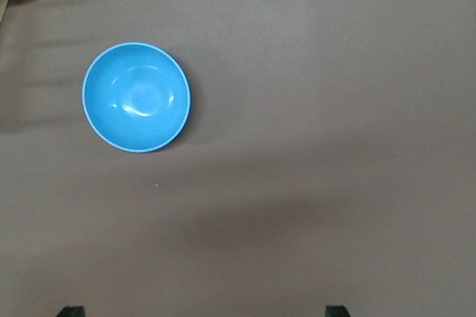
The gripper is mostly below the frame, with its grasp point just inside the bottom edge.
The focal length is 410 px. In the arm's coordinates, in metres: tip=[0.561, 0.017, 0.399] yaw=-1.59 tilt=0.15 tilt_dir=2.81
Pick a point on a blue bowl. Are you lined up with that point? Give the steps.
Blue bowl: at (135, 86)
Going straight down, the gripper lands at: (238, 139)
Error right in the picture: about -0.133 m
Error up in the picture: about 0.074 m
Picture right, in the arm's axes = (cos(yaw), sin(yaw)) = (cos(-1.59), sin(-1.59)) = (-0.019, -1.000)
Picture up, in the arm's axes = (-sin(yaw), cos(yaw)) = (1.000, -0.019)
Move = error right * picture right + error up * picture up = -0.133 * (-0.019, -1.000) + 0.074 * (1.000, -0.019) = (0.077, 0.132) m
Target = tip + move = (0.561, 0.017) + (0.077, 0.132) = (0.638, 0.149) m
Length of the move = sqrt(0.077^2 + 0.132^2) = 0.153 m
Lined up (within 0.02 m)? 0.153 >= 0.02, so no
